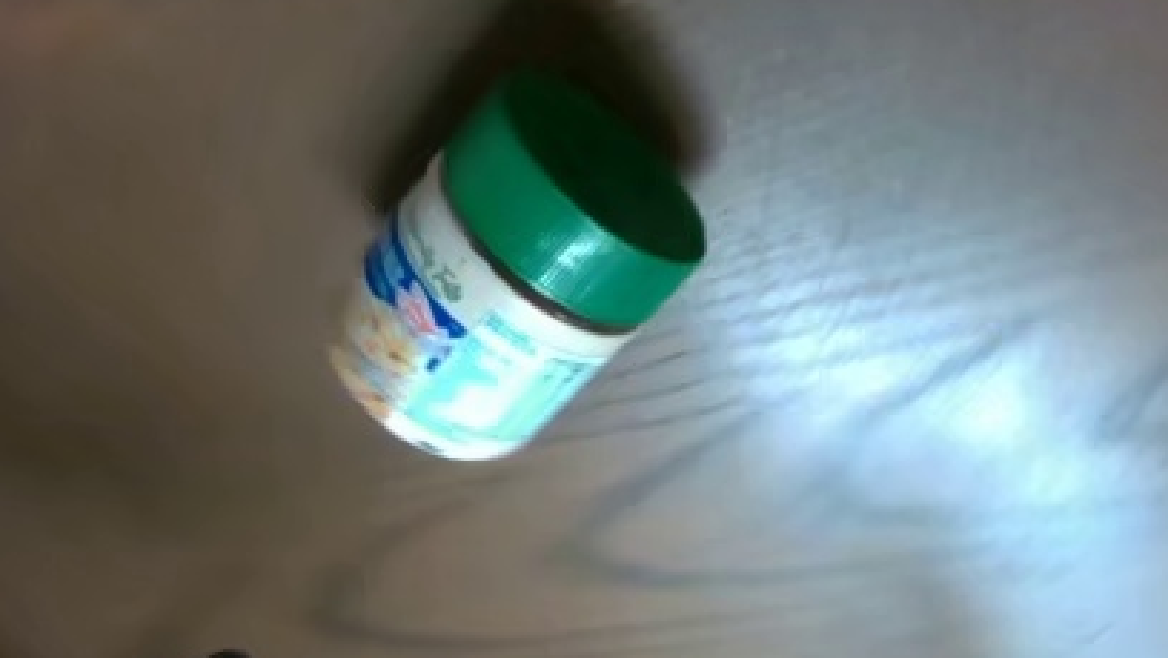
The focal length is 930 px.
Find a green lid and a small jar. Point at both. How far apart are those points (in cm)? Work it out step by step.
Green lid: at (565, 193), depth ≈ 20.8 cm
Small jar: at (539, 247), depth ≈ 21.1 cm
Difference in the image plane ≈ 1.3 cm
Depth difference = 21.1 − 20.8 = 0.3 cm
Distance = √(difference in the image plane² + depth difference²) = √(1.3² + 0.3²) = 1.3 cm
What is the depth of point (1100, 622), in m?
0.333
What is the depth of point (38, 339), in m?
0.316
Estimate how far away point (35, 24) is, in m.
0.259
